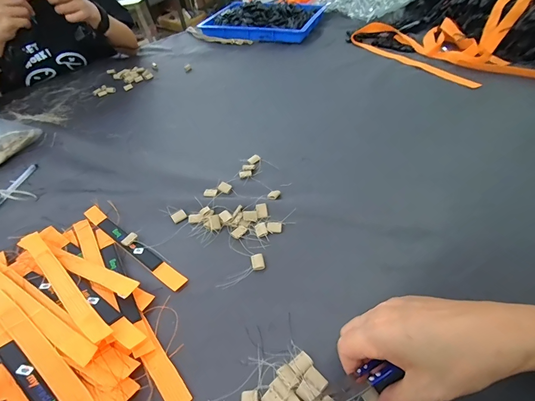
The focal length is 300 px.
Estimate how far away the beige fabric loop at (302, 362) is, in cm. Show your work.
Edges: (293, 371), (309, 355)
Real span ≈ 2.1 cm
Span in pixels = √((309 - 293)² + (371 - 355)²) = 23 px
Distance = focal length × real span / span in pixels = 300 × 2.1 / 23 = 27.4 cm
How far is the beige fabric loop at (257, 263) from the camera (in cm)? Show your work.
Edges: (256, 253), (259, 270)
Real span ≈ 2.1 cm
Span in pixels = √((259 - 256)² + (270 - 253)²) = 17 px
Distance = focal length × real span / span in pixels = 300 × 2.1 / 17 = 37.1 cm
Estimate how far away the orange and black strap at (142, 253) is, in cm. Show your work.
Edges: (89, 208), (182, 287)
Real span ≈ 16.9 cm
Span in pixels = √((182 - 89)² + (287 - 208)²) = 122 px
Distance = focal length × real span / span in pixels = 300 × 16.9 / 122 = 41.6 cm
